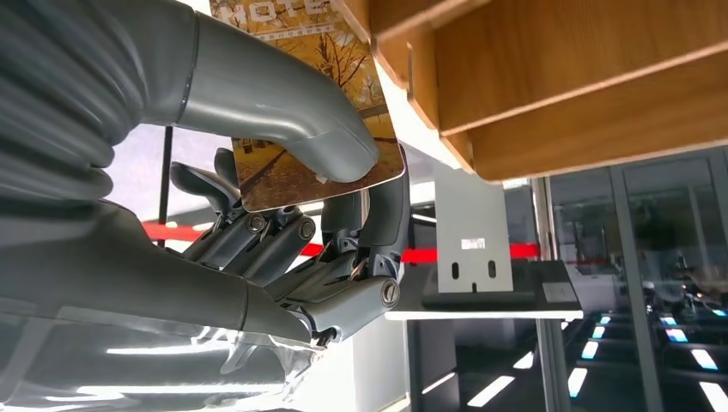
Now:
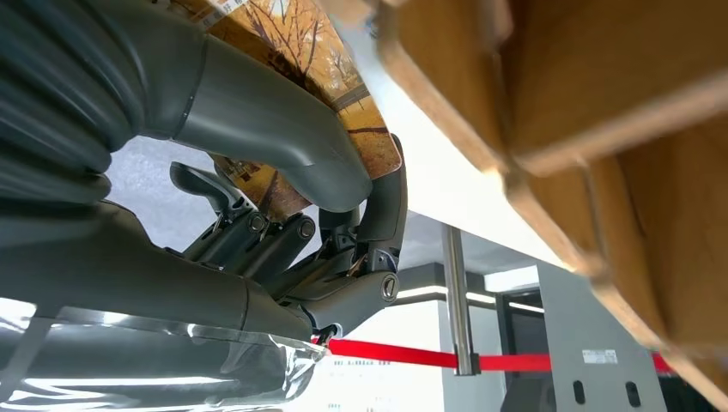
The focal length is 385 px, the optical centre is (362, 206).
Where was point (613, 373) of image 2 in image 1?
[480, 255]
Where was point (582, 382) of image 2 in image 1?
[458, 263]
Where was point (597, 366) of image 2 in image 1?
[470, 251]
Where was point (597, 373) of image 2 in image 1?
[469, 256]
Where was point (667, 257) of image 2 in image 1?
[445, 94]
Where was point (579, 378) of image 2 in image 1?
[457, 260]
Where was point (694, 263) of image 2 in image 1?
[453, 95]
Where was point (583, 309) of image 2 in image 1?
[465, 208]
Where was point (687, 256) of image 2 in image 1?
[451, 93]
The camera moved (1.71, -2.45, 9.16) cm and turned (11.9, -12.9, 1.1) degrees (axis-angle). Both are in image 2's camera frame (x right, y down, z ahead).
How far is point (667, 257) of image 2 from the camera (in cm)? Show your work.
Match in image 1: (445, 94)
Lens distortion: small
With the camera's turn undone = (445, 94) rotated by (-11.9, 12.9, -1.1) degrees = (535, 170)
Disparity in x = 535 − 667 = -132 px
Pixels from centre = 535 − 362 = 173 px
Depth = (focal length × move right − pixels from centre × move ahead) ÷ disparity = (385 × 1.71 − 173 × 9.16) ÷ (-132) = (658.35 − 1584.68) ÷ (-132) = -926.33 ÷ (-132) = 7.0 cm
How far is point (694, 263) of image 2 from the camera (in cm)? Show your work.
Match in image 1: (453, 95)
Lens distortion: small
With the camera's turn undone = (453, 95) rotated by (-11.9, 12.9, -1.1) degrees = (544, 170)
Disparity in x = 544 − 694 = -150 px
Pixels from centre = 544 − 362 = 182 px
Depth = (focal length × move right − pixels from centre × move ahead) ÷ disparity = (385 × 1.71 − 182 × 9.16) ÷ (-150) = (658.35 − 1667.12) ÷ (-150) = -1008.77 ÷ (-150) = 6.7 cm
